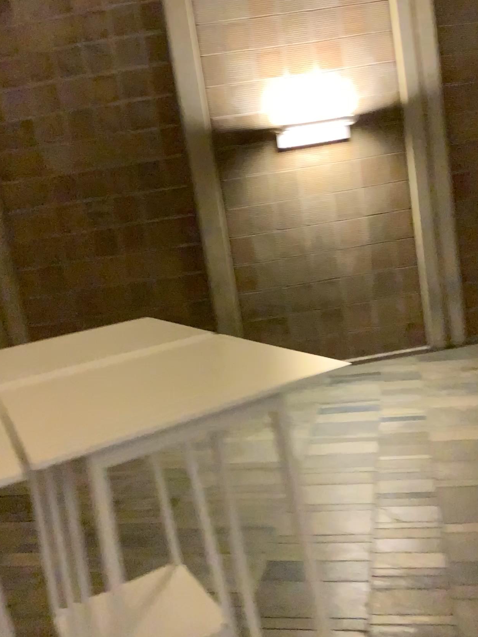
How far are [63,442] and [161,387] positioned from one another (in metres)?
0.28

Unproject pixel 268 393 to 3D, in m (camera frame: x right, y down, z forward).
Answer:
(0.06, 0.14, 1.14)

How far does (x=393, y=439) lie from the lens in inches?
146

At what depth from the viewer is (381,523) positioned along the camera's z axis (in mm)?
2800

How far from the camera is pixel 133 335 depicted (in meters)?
1.79

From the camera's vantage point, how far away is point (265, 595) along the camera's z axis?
95.1 inches

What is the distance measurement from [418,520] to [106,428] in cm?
215

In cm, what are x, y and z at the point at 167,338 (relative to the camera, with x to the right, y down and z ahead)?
(-19, 5, 167)

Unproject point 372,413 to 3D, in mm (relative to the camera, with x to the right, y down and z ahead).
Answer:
(914, 650, 4202)

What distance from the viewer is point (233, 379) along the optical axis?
1.21m

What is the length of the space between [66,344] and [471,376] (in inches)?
146

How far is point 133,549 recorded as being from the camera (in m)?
2.92

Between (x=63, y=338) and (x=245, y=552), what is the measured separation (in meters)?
1.36

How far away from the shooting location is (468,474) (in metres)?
3.15

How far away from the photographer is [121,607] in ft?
6.60

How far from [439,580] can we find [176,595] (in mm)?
1027

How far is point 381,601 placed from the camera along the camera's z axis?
2286mm

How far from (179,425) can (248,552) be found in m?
1.83
